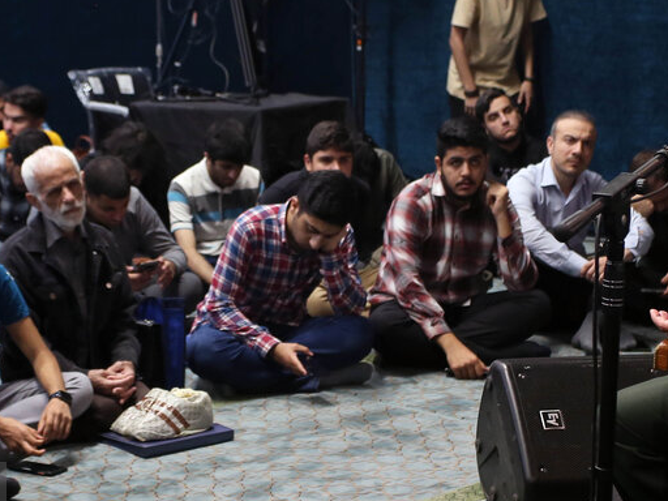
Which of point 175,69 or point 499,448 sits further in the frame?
point 175,69

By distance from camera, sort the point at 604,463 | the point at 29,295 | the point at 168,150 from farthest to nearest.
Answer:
the point at 168,150, the point at 29,295, the point at 604,463

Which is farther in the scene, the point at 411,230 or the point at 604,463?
the point at 411,230

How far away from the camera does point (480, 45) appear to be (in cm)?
715

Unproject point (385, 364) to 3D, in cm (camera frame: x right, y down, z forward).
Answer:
(19, 42, 527)

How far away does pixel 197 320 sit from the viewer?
15.9 ft

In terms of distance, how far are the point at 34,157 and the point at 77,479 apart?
3.36 feet

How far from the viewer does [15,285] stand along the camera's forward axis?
4089 millimetres

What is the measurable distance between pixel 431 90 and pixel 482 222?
2.59m

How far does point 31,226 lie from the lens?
4373 mm

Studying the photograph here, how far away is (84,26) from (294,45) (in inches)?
54.2

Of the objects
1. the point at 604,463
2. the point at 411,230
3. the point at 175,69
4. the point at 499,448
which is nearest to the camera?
the point at 604,463

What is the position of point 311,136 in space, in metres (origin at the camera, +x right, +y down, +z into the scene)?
(-0.09, -0.44, 5.54)

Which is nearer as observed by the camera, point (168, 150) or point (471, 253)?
point (471, 253)

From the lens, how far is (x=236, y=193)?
583 centimetres

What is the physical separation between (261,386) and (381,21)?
3.49 metres

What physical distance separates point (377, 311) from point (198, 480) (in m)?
1.39

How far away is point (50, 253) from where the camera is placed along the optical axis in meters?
4.37

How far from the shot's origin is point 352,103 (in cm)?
794

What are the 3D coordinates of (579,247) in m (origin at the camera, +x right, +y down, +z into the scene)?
(0.94, -0.01, 5.52)

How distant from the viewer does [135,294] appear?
468 cm

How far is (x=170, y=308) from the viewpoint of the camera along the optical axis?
462cm

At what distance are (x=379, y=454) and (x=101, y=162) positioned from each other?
4.66ft
